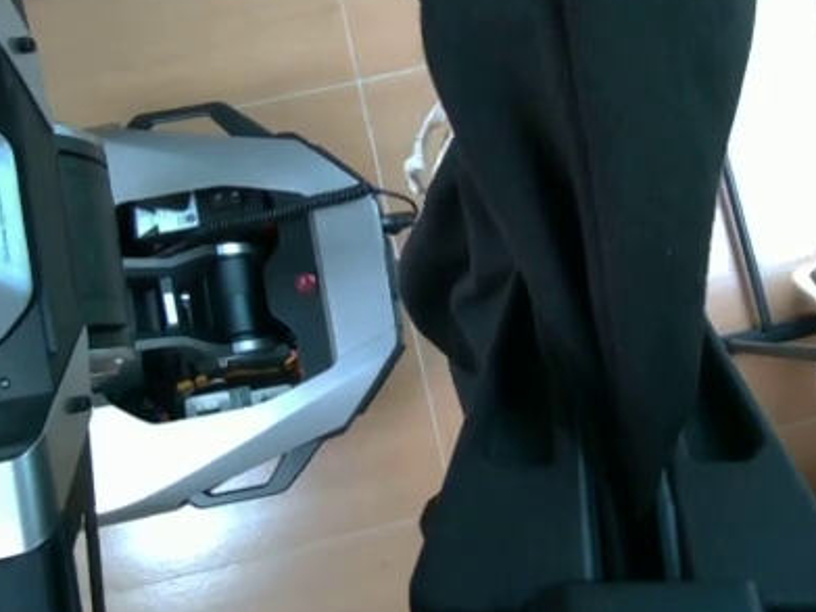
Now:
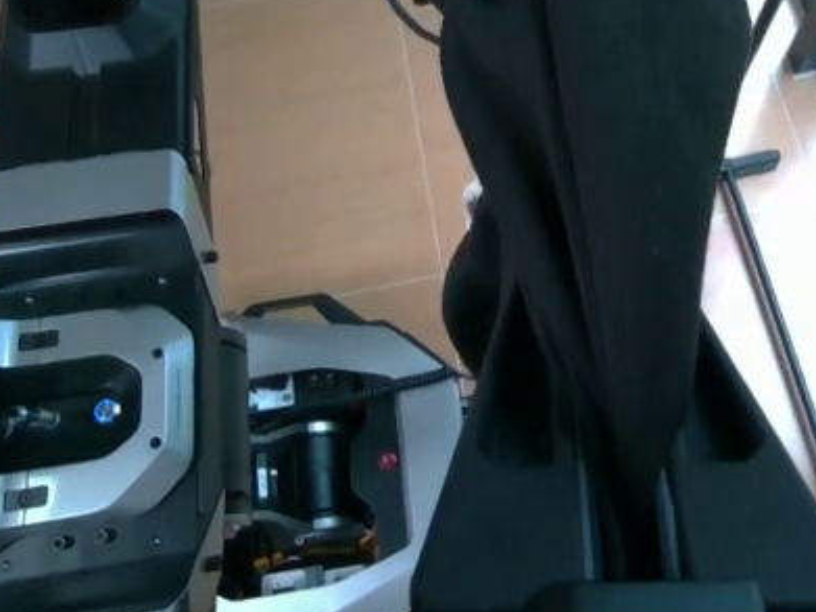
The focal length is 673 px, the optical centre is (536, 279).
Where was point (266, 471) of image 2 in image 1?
[173, 296]
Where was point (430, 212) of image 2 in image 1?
[341, 11]
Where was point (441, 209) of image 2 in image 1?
[353, 11]
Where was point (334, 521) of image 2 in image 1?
[255, 343]
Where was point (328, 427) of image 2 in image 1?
[240, 248]
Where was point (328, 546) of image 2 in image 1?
[253, 367]
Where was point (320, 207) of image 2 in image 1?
[210, 1]
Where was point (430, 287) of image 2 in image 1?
[345, 95]
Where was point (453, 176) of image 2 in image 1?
out of view
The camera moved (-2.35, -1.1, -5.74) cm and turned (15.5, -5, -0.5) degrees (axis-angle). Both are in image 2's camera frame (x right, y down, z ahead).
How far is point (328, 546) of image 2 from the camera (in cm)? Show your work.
Same point in image 1: (253, 367)
Lens distortion: small
Corrected for the turn = (253, 367) rotated by (-15.5, 5, 0.5) degrees = (300, 555)
Disparity in x = 300 − 328 = -28 px
Pixels from centre = 300 − 536 = -236 px
Depth = (focal length × move right − pixels from centre × move ahead) / disparity = (673 × (-2.35) − (-236) × (-5.74)) / (-28) = (-1581.55 − 1354.64) / (-28) = -2936.19 / (-28) = 104.9 cm
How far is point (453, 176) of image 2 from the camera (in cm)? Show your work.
Same point in image 1: out of view, so can't triangulate
Estimated depth ≈ 145.2 cm
